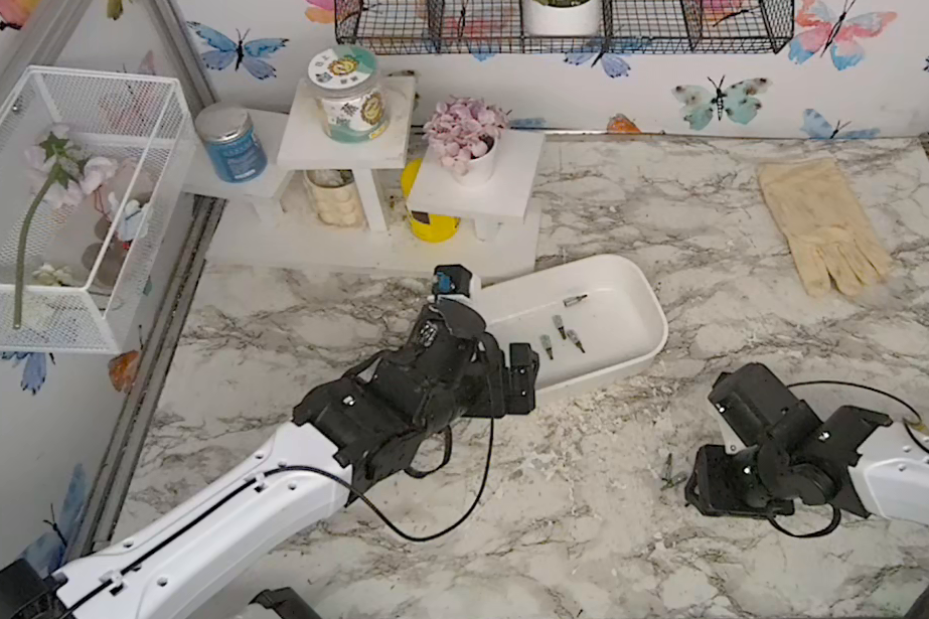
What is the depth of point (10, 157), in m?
0.739
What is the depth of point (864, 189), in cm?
116.4
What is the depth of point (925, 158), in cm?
121.2
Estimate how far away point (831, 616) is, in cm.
79.7
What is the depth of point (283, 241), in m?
1.107
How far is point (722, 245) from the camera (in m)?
1.101
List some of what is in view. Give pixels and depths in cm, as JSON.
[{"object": "white wire mesh basket", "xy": [64, 215], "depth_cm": 75.9}, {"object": "green lidded jar", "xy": [351, 109], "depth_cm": 86.6}, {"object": "beige jar under shelf", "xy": [333, 192], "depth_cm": 104.9}, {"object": "white stepped display shelf", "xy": [323, 206], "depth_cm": 107.1}, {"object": "pink flower pot", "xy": [464, 132], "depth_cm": 88.3}, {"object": "blue tin can", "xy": [228, 132], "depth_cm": 90.9}]
